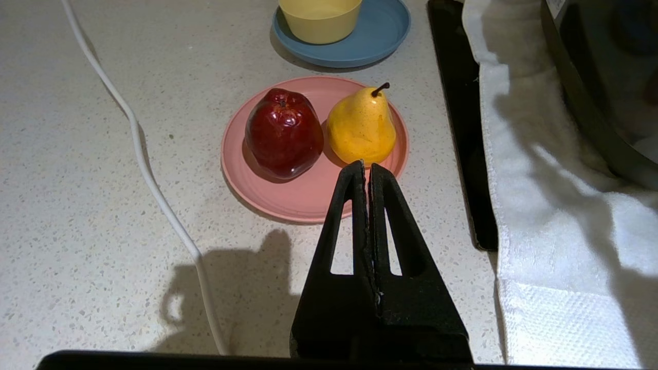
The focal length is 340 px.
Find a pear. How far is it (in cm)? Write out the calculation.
Position in the image: (360, 124)
Opposite edges: (327, 131), (392, 122)
Span in pixels = √((392 - 327)² + (131 - 122)²) = 66 px
True span ≈ 6.6 cm
Depth = focal length × true span / span in pixels = 340 × 6.6 / 66 = 34.0 cm
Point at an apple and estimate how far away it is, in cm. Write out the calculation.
Position in the image: (284, 139)
Opposite edges: (262, 99), (307, 169)
Span in pixels = √((307 - 262)² + (169 - 99)²) = 83 px
True span ≈ 8.1 cm
Depth = focal length × true span / span in pixels = 340 × 8.1 / 83 = 33.2 cm
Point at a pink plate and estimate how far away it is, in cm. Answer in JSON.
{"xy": [293, 201], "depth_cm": 35.0}
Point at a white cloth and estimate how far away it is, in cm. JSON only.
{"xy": [577, 217], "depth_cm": 33.0}
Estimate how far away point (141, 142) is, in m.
0.401
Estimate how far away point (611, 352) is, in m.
0.273
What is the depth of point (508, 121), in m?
0.406
